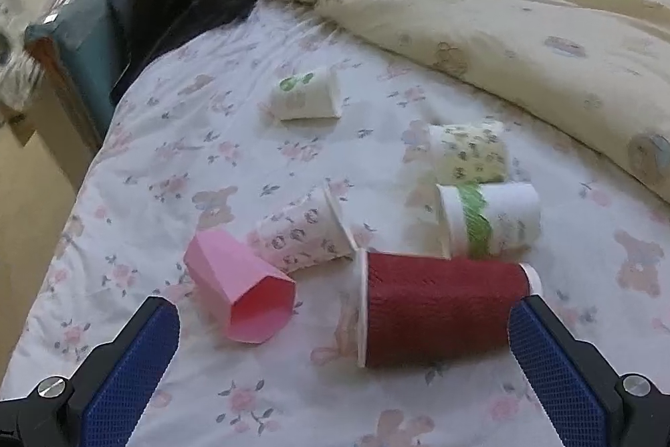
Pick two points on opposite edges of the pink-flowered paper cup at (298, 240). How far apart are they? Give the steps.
True size ≈ 5.5 cm
Opposite edges: (284, 206), (309, 267)
Size in pixels = sqrt((309 - 284)^2 + (267 - 206)^2) = 66 px
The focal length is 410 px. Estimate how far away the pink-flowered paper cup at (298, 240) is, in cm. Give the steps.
Depth = focal length * true size / size in pixels = 410 * 5.5 / 66 = 34.2 cm
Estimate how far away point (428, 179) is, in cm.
42.5
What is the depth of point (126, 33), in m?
0.631
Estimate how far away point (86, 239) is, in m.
0.407
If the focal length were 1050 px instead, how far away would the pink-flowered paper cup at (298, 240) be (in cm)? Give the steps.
Depth = focal length * true size / size in pixels = 1050 * 5.5 / 66 = 87.5 cm
